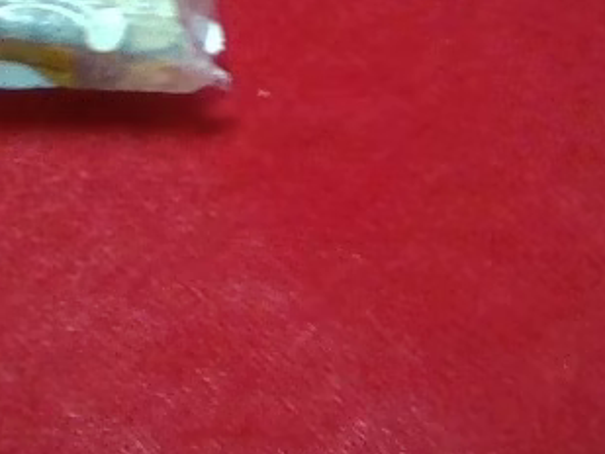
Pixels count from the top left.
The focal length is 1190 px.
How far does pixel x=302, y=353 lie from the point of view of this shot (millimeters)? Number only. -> 373
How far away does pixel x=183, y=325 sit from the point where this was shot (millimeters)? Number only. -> 370
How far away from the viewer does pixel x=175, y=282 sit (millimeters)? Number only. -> 370
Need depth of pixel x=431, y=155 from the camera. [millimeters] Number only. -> 381
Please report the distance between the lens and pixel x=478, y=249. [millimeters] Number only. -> 381
